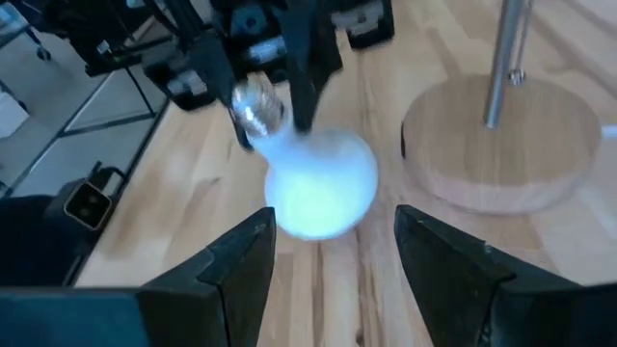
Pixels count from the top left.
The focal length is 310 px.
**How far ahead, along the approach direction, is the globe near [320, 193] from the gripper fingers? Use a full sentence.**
Depth-wise, along the approach, the globe near [320, 193] lies in front of the fingers by 71 mm.

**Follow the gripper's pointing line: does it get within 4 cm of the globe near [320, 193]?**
yes

